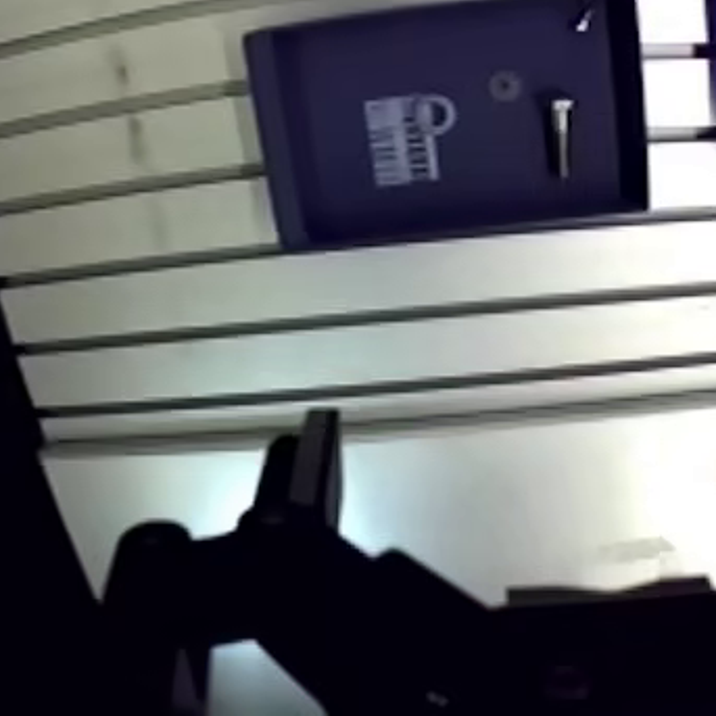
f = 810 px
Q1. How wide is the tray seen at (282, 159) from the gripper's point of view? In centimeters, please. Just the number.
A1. 12.9

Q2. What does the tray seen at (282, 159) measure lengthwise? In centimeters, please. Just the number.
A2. 21.1

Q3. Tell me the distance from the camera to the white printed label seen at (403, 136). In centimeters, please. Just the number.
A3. 44.1

